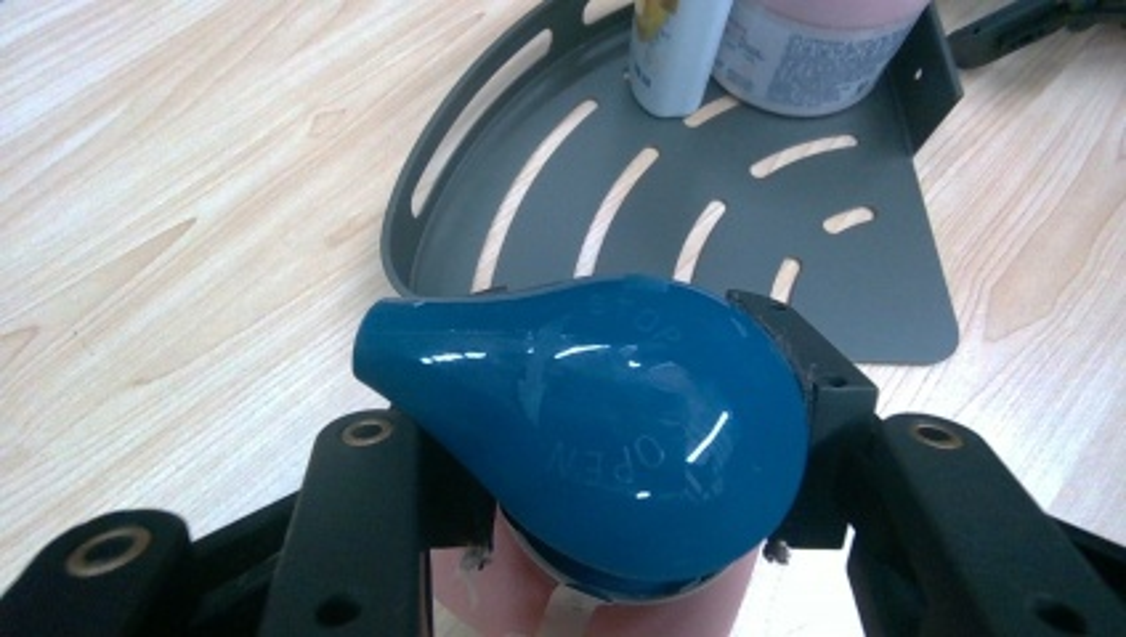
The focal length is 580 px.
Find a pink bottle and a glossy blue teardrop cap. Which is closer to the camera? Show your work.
Pink bottle: at (808, 49), depth ≈ 23.7 cm
Glossy blue teardrop cap: at (604, 391), depth ≈ 7.1 cm
Compare the depths: 7.1 < 23.7
Answer: glossy blue teardrop cap
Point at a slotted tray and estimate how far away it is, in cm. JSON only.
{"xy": [869, 293], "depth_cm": 23.8}
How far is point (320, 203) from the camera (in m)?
0.256
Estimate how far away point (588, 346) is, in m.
0.073
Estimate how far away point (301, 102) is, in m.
0.281
